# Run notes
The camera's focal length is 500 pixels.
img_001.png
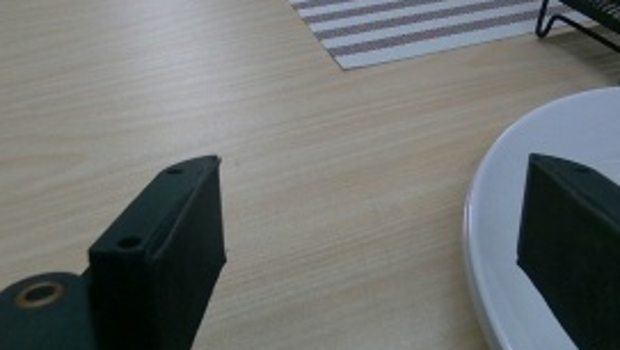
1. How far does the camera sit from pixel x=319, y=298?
approximately 6.5 inches
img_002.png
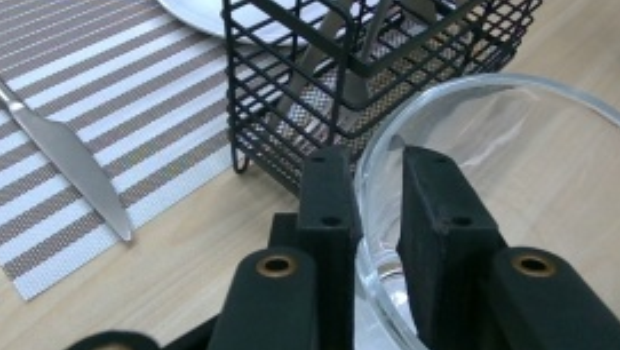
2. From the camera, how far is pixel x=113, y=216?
approximately 10.6 inches
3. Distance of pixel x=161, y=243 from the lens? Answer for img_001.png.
approximately 2.9 inches
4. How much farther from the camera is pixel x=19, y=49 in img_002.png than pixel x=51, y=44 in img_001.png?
2.0 inches
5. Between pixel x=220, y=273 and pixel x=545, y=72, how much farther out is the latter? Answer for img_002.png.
approximately 4.7 inches
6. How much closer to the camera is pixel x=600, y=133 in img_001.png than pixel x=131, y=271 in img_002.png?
2.3 inches
